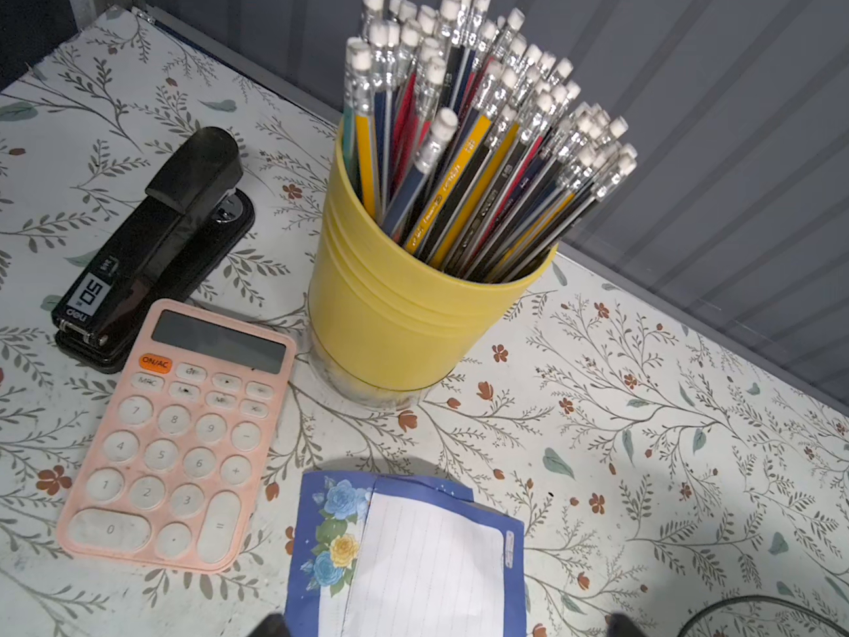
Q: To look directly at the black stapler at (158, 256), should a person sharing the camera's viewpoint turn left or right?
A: left
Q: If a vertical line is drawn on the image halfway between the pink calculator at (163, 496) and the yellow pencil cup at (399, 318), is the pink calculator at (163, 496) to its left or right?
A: left
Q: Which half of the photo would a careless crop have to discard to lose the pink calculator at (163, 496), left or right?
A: left
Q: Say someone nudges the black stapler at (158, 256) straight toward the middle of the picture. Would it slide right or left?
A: right
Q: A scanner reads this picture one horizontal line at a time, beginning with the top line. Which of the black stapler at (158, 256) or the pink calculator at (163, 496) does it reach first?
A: the black stapler
